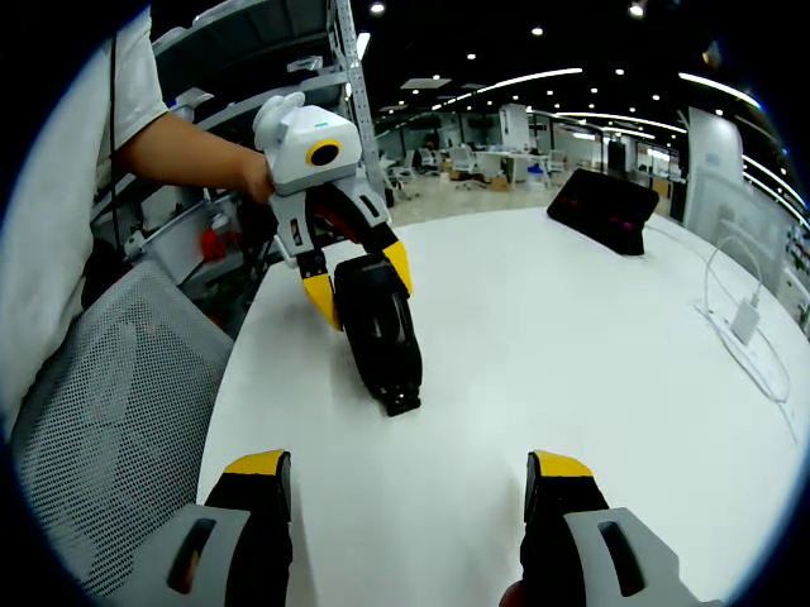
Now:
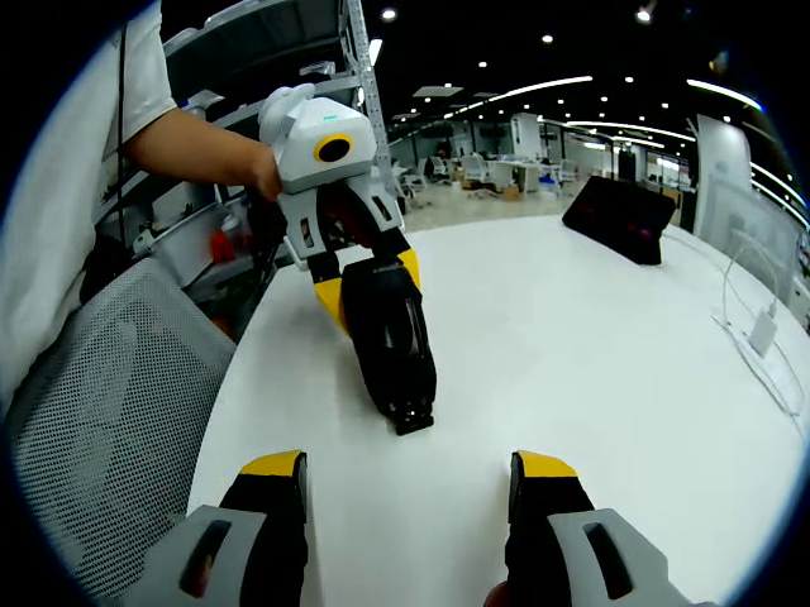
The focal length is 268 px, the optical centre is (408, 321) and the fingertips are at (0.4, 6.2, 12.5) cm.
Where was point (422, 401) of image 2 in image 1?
[409, 385]
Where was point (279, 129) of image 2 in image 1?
[273, 136]
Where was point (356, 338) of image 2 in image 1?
[348, 329]
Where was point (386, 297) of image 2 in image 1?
[374, 291]
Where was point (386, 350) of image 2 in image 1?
[376, 339]
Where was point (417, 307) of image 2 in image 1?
[402, 301]
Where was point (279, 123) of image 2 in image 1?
[273, 130]
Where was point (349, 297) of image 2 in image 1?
[342, 293]
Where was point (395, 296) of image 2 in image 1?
[382, 291]
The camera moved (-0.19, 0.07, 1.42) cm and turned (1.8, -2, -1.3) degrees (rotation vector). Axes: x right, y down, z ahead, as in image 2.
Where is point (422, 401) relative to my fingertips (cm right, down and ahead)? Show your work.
In image 1: (409, 385)
Lens distortion: small
Without the rotation = (409, 385) rotated by (-1.8, 2, 1.3) degrees = (417, 394)
Shift in y = 394 - 401 = -7 px, too small to triangulate
Depth by eye ≈ 15.7 cm
Right of the camera = (x - centre x) · depth / focal length = (422 - 408) · 15.7 / 268 = 0.8 cm
Down from the camera = (y - centre y) · depth / focal length = (401 - 321) · 15.7 / 268 = 4.7 cm
Offset = (right, down, depth) - fingertips = (0.8, 4.7, 15.7) - (0.4, 6.2, 12.5) = (0.4, -1.5, 3.2) cm
Between the fingers? no
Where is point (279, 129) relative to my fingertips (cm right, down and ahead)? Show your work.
In image 1: (273, 136)
Lens distortion: large, but it mostly cancels out here
Without the rotation = (273, 136) rotated by (-1.8, 2, 1.3) degrees = (291, 148)
Shift in y = 148 - 129 = 19 px
Pixels from centre = 148 - 321 = -173 px
Depth = (focal length · move down - pixels from centre · move ahead) / shift = (268 · 0.07 - (-173) · 1.42) / 19 = (18.76 - (-245.66)) / 19 = 264.42 / 19 = 13.9 cm
Right of the camera ≈ -9.3 cm
Down from the camera ≈ -13.8 cm
Offset = (right, down, depth) - fingertips = (-9.3, -13.8, 13.9) - (0.4, 6.2, 12.5) = (-9.7, -20.0, 1.4) cm
Between the fingers? no
